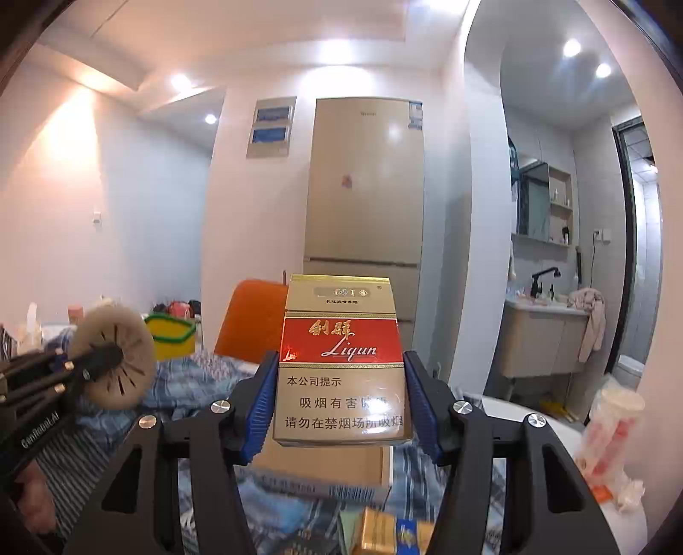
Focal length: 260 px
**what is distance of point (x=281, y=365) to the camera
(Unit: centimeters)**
About 10 cm.

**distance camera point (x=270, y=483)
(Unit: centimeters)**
About 24 cm.

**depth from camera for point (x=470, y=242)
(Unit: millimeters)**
About 1157 mm.

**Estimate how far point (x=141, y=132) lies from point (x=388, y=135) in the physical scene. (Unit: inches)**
About 111 in.

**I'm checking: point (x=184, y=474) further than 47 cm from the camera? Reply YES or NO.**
NO.

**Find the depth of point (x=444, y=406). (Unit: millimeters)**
About 77 mm.

